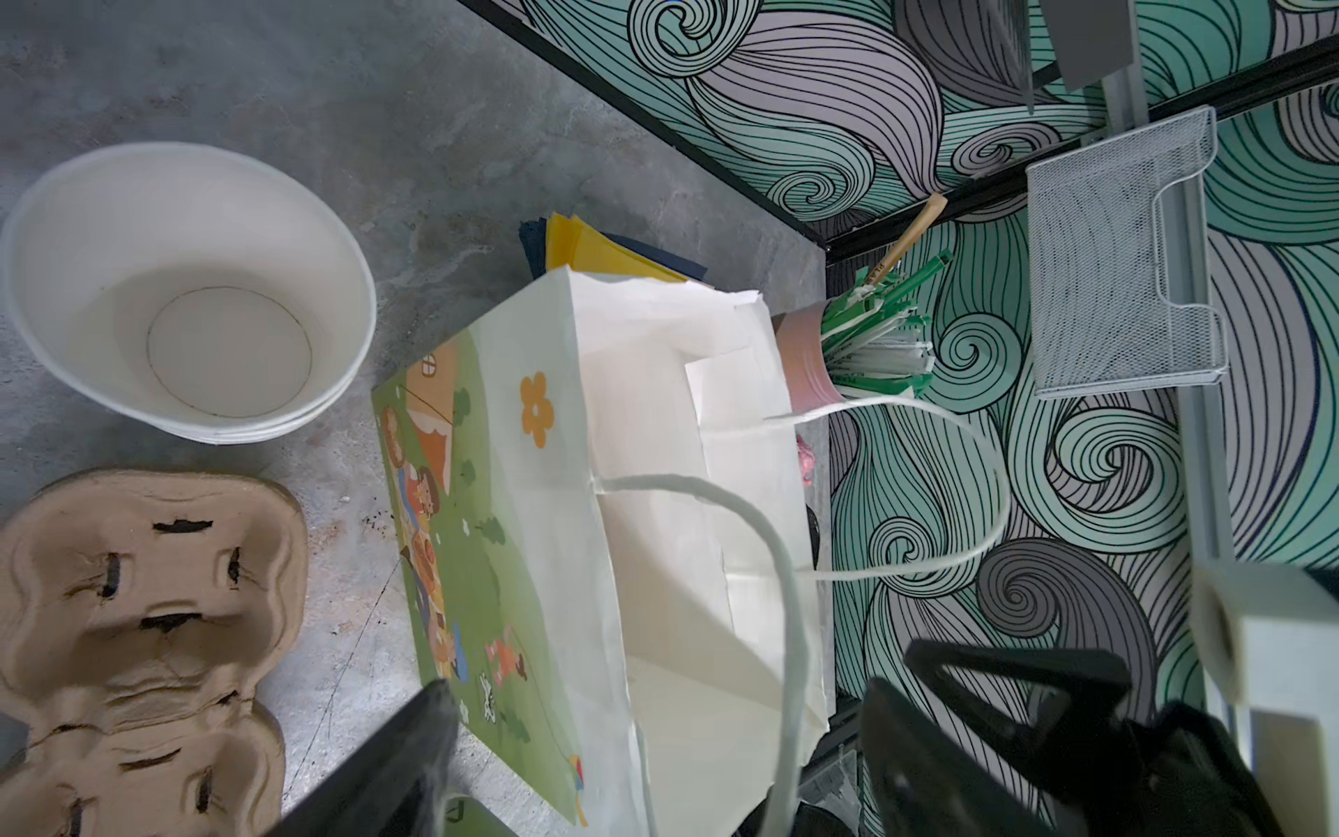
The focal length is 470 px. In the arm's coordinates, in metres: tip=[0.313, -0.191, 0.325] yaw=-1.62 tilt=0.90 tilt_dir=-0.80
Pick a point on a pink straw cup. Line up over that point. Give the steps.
Pink straw cup: pixel (804, 354)
Where the gripper would land: (359, 563)
Offset right in the picture ≈ 0.358 m
Offset up in the picture ≈ 0.181 m
Picture right, in the arm's axes = (cos(yaw), sin(yaw)) = (cos(-1.62), sin(-1.62)) = (-0.049, -0.999)
Picture up, in the arm's axes = (-sin(yaw), cos(yaw)) = (0.999, -0.049)
Move = offset right × picture right + offset up × picture up = 0.358 × (-0.049, -0.999) + 0.181 × (0.999, -0.049) = (0.163, -0.367) m
New position = tip + move = (0.313, -0.191) + (0.163, -0.367) = (0.476, -0.558) m
Length of the move = √(0.163² + (-0.367)²) = 0.402 m
Lined up before the move (within 0.02 m)? 0.402 ≥ 0.02, so no
